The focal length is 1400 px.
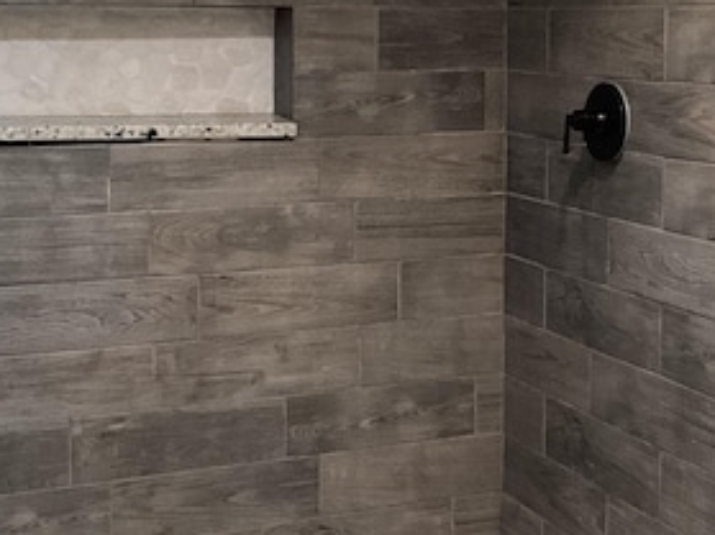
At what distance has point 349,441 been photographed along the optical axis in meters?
3.59

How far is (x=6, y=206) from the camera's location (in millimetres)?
3188

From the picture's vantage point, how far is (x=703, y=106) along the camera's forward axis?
285 centimetres

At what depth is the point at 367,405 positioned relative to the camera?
3588mm

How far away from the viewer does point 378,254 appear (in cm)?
354

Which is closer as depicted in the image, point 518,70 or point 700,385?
point 700,385

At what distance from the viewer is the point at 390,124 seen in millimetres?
3504

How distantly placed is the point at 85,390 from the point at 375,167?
0.88 m

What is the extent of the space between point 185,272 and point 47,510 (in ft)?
2.06

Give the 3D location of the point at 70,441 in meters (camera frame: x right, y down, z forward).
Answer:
(-0.66, 0.40, 3.32)

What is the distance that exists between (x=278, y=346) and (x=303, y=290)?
0.15 metres

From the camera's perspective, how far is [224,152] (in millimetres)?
3351

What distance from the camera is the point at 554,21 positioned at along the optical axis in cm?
336

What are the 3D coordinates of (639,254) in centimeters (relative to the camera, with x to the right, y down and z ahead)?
(62, -3, 308)

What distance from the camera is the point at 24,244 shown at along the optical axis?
3215 millimetres

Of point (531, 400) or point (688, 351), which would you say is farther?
point (531, 400)

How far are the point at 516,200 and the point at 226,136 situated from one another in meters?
0.78

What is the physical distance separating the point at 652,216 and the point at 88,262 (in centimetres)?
129

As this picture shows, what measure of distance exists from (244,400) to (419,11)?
3.46 ft

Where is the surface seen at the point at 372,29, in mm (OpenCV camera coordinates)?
(38, -591, 3450)
